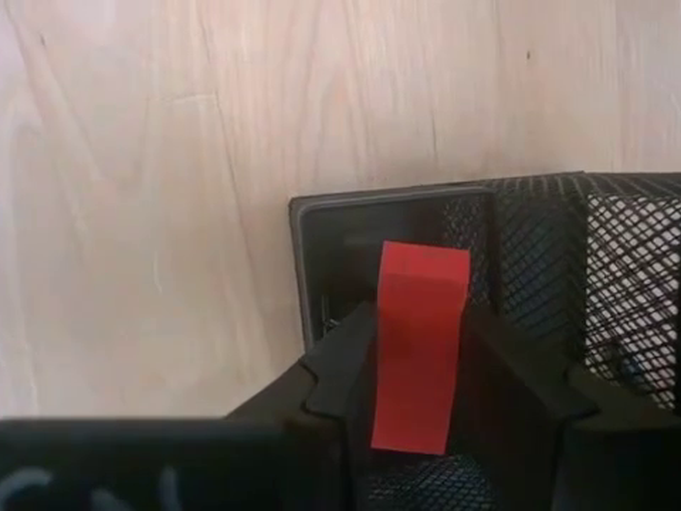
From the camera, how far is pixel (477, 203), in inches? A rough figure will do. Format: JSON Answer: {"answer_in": 6}
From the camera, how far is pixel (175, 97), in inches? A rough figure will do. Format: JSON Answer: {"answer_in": 5}
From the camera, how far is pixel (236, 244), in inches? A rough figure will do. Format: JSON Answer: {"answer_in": 6}
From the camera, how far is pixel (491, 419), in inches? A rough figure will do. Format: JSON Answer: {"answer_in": 3}
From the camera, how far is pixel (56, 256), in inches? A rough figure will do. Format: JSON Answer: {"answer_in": 5}
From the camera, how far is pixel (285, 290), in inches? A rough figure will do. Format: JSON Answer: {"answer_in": 6}
